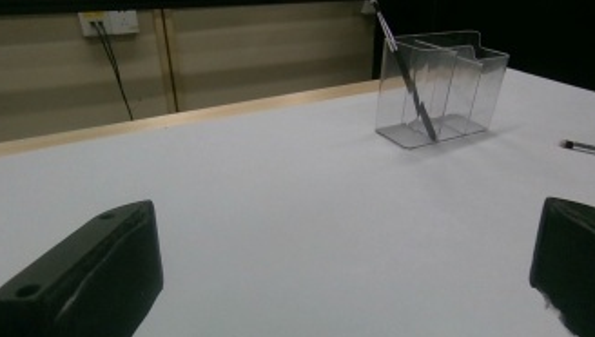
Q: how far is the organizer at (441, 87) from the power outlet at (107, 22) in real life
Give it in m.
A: 1.255 m
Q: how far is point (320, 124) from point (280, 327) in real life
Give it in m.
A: 0.288 m
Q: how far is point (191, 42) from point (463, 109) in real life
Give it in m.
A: 1.281 m
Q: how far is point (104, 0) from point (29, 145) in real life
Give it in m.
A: 0.637 m
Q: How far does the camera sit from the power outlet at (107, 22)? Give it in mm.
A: 1307 mm
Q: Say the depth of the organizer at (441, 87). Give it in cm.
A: 38.1 cm
